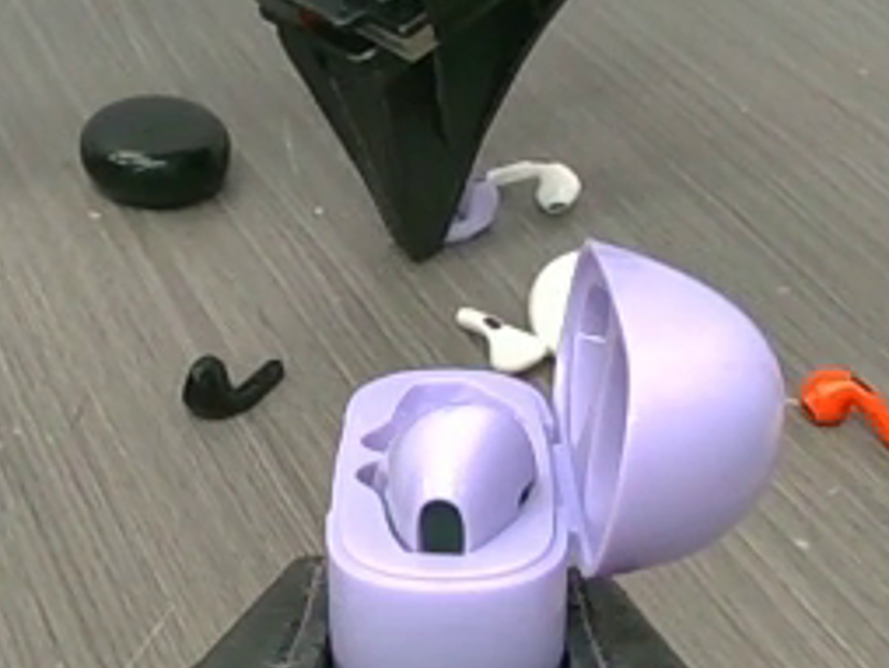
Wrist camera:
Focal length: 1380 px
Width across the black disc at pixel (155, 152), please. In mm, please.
Approx. 47 mm
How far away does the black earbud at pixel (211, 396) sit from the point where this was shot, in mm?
Approx. 374 mm
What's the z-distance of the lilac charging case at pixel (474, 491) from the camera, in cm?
Approx. 11.2 cm
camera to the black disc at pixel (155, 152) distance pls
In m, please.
Approx. 0.440 m
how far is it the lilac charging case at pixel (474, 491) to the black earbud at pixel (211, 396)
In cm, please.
Approx. 27.2 cm
